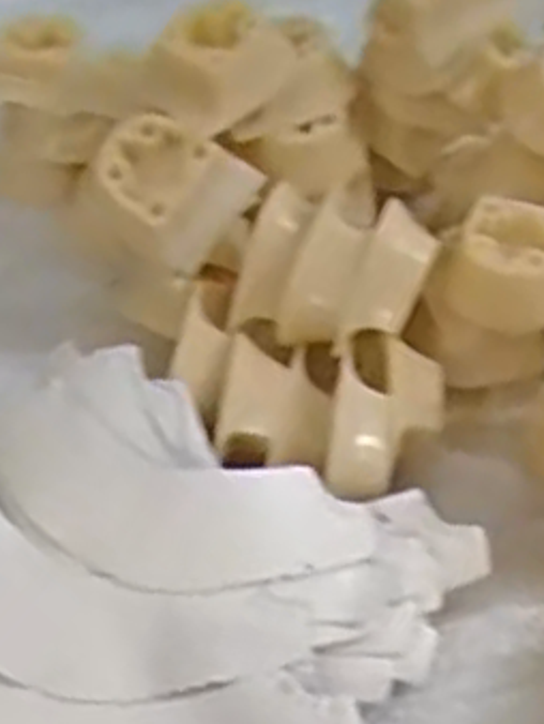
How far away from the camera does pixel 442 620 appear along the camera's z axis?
0.330 meters

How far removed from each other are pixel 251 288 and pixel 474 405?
86mm

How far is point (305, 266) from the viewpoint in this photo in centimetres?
34.5

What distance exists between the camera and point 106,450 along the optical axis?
1.055 feet

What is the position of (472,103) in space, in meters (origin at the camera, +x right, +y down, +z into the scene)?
(0.066, -0.084, 0.404)

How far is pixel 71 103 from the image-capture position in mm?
439

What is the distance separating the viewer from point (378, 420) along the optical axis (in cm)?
33.8

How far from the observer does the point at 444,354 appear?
372 millimetres

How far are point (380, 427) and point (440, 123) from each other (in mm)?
132

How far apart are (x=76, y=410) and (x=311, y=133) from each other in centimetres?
12.3

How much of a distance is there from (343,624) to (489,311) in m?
0.101

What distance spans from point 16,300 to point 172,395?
0.410 ft

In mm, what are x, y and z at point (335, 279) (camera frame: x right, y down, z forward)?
(18, -23, 344)

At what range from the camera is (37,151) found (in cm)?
45.0

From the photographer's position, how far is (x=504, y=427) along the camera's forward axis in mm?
382

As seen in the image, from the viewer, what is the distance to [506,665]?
1.076 ft

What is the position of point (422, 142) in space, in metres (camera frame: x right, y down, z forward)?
(0.052, -0.075, 0.425)
